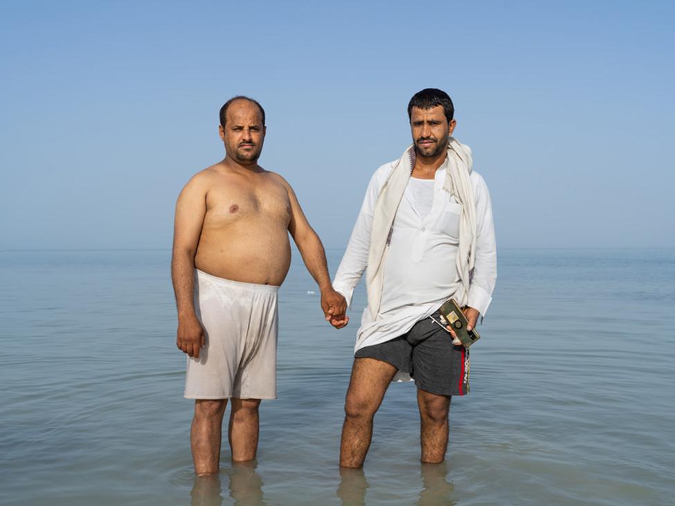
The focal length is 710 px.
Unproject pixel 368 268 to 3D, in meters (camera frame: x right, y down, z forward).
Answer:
(0.19, 0.10, 4.28)

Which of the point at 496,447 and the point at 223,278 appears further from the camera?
the point at 496,447

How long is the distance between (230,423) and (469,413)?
250cm

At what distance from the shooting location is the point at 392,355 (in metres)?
4.16

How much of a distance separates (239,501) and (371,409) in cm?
92

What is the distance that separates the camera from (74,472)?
14.8ft

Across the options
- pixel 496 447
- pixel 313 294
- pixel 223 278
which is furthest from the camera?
pixel 313 294

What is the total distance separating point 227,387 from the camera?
13.5ft

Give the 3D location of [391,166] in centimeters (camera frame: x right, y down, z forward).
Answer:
(33, -53, 432)

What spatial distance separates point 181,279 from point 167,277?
23905mm

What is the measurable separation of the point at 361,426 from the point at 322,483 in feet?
1.63

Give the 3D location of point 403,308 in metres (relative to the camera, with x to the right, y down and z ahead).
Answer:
(0.39, 0.33, 4.18)

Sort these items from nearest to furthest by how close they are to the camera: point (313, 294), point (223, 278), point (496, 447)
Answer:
point (223, 278), point (496, 447), point (313, 294)

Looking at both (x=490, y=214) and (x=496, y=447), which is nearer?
(x=490, y=214)

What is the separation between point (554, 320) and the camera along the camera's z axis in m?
12.9

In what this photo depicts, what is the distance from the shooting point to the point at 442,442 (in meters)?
4.47

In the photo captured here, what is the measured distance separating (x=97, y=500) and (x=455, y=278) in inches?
96.2

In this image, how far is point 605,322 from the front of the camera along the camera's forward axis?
12.5 meters

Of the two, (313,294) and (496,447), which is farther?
(313,294)

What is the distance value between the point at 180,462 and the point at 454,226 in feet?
7.97

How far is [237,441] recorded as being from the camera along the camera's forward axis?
454 cm

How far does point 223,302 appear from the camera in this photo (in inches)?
160

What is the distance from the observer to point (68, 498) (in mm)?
4071
